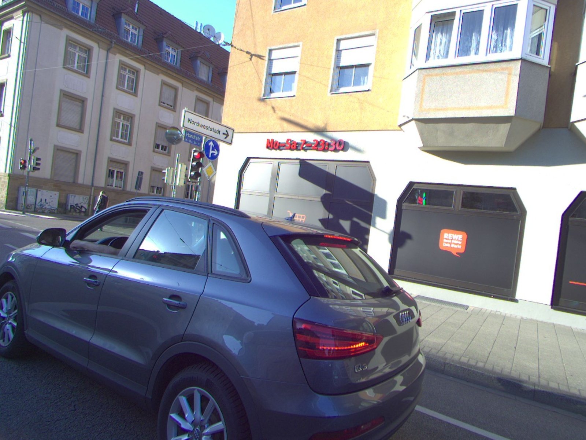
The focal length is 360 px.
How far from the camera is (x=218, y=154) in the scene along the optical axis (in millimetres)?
10931

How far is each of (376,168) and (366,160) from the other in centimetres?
38

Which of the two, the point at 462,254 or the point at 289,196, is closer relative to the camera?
the point at 462,254

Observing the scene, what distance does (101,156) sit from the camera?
26133 mm

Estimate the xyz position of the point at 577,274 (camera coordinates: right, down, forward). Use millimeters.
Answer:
(5981, 1100, 7185)

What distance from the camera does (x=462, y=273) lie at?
8392 mm

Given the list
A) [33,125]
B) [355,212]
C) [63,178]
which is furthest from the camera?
[63,178]

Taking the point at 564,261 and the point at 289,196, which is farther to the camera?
the point at 289,196

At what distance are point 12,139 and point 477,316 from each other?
25985mm

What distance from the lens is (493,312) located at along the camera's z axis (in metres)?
7.80

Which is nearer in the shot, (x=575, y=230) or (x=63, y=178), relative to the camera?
(x=575, y=230)

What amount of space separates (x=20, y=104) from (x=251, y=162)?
1822 cm

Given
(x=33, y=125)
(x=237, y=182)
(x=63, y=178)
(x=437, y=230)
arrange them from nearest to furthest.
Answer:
(x=437, y=230), (x=237, y=182), (x=33, y=125), (x=63, y=178)

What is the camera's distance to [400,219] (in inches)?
367

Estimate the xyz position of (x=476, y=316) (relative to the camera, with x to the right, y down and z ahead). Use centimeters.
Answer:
(375, 191, 710)

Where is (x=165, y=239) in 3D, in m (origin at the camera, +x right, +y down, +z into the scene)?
(-0.96, 0.14, 2.81)

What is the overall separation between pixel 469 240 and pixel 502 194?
124 centimetres

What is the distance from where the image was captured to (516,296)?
305 inches

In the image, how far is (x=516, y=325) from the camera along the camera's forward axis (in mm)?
6787

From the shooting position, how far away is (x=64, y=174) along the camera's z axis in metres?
24.7

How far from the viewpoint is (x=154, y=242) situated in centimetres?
275

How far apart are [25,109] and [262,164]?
61.2 ft

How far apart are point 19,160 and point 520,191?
1021 inches
